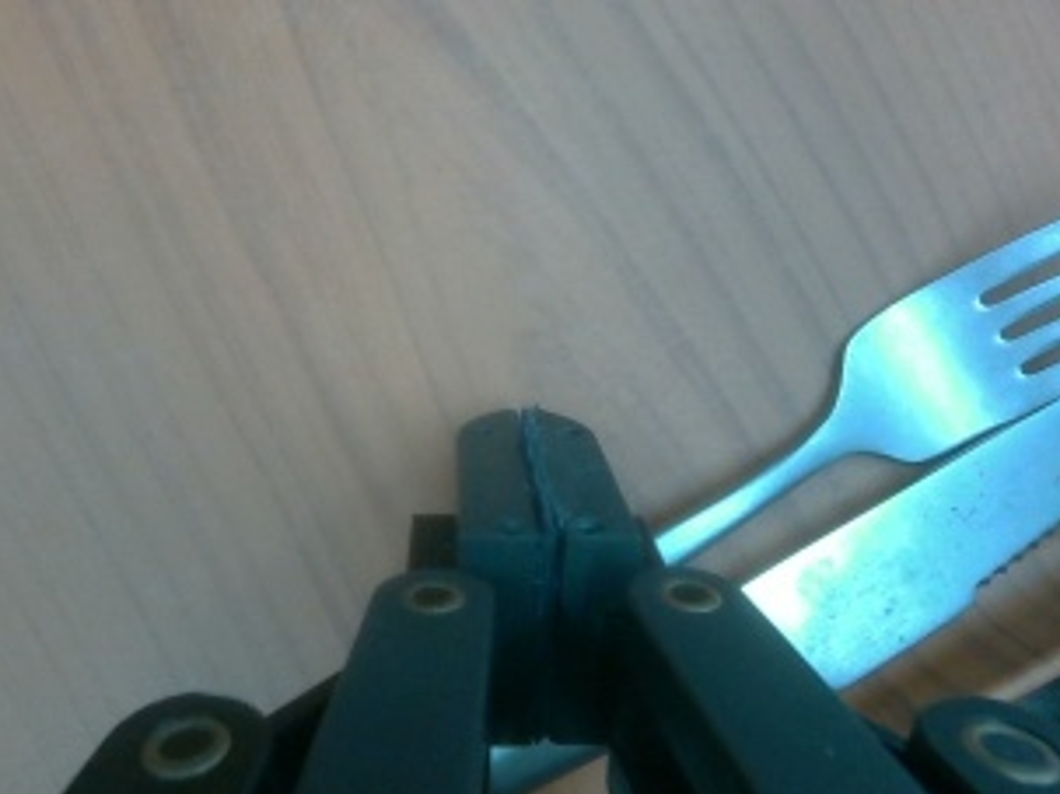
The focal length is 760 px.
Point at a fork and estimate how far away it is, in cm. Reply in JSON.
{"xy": [960, 365], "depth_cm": 11.2}
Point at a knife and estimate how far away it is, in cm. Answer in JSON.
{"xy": [879, 582], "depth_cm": 11.1}
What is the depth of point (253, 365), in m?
0.11
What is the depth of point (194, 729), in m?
0.06
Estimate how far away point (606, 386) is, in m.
0.11
